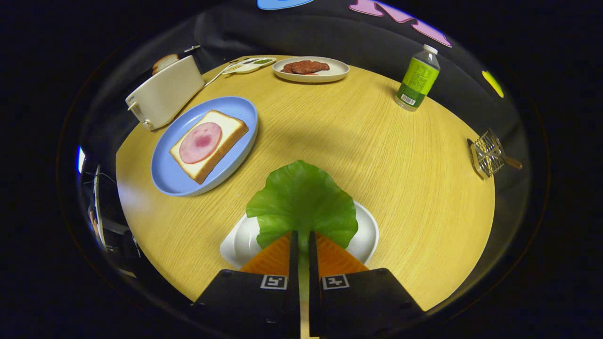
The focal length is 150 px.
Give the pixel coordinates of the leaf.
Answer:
(302,200)

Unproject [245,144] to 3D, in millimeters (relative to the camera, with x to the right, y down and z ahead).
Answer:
(-77, -44, 181)

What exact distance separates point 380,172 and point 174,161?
324mm

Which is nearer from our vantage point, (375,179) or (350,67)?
(375,179)

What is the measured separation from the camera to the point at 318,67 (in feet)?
1.002

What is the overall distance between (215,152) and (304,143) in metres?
0.124

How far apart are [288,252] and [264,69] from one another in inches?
20.11

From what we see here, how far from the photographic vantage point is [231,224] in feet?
0.535

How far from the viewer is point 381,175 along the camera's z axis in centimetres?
18.6

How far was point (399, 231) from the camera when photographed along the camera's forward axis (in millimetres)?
155

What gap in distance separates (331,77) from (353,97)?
0.072m

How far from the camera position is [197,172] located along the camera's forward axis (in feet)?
0.541

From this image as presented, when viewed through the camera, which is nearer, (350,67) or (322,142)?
(322,142)

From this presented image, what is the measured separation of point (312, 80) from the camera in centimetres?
26.5

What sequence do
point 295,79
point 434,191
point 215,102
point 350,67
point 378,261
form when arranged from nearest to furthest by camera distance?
1. point 378,261
2. point 434,191
3. point 215,102
4. point 295,79
5. point 350,67

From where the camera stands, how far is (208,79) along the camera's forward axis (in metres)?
0.361

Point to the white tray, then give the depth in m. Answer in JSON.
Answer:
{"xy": [365, 235], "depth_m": 0.152}

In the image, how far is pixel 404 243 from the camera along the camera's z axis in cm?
14.7

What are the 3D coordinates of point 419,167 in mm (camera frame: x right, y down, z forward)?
(173, -14, 191)

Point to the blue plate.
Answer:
(172,181)
